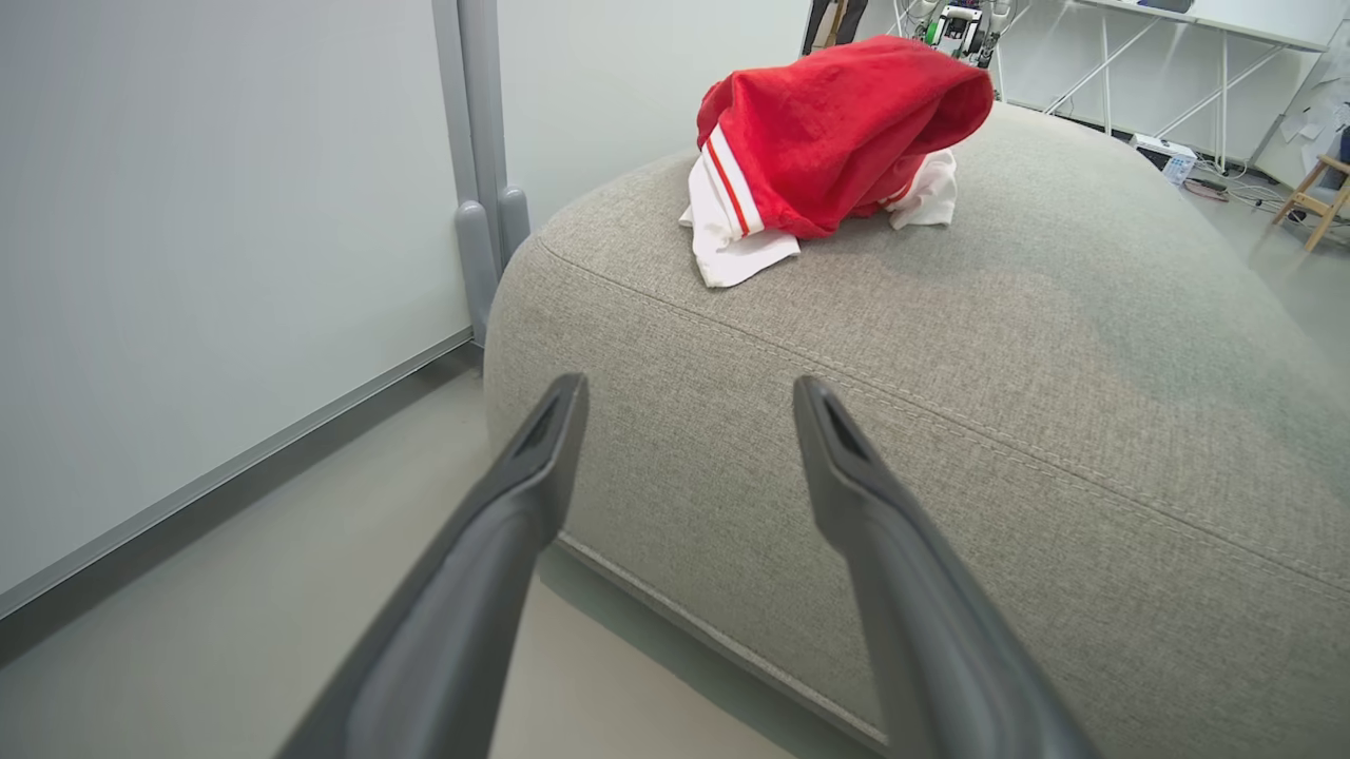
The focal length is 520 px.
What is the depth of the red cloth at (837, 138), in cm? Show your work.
Real size: about 13.6 cm
Edges: (718, 169), (992, 100)
Apparent size = sqrt((992 - 718)^2 + (169 - 100)^2) = 283 px
Distance = focal length * real size / apparent size = 520 * 13.6 / 283 = 25.0 cm
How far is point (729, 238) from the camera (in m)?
0.287
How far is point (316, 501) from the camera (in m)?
0.510
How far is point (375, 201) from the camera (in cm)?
48.0
